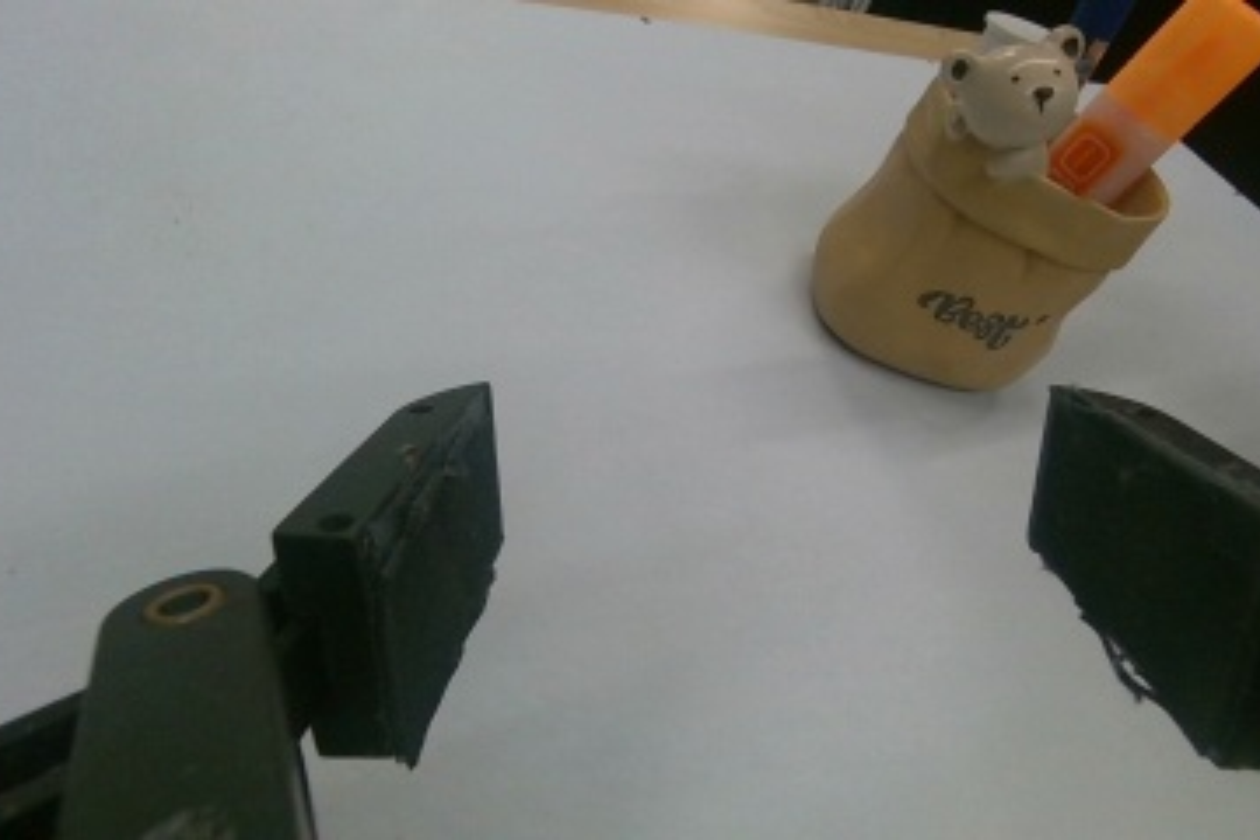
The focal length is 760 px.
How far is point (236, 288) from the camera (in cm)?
18.8
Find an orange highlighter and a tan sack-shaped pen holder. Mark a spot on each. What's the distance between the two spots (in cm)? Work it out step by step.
Orange highlighter: pixel (1216, 40), depth ≈ 20.3 cm
Tan sack-shaped pen holder: pixel (960, 257), depth ≈ 21.7 cm
Difference across the image ≈ 8.5 cm
Depth difference = 21.7 − 20.3 = 1.4 cm
Distance = √(difference across the image² + depth difference²) = √(8.5² + 1.4²) = 8.6 cm
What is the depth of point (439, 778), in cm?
13.6
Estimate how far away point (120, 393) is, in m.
0.161
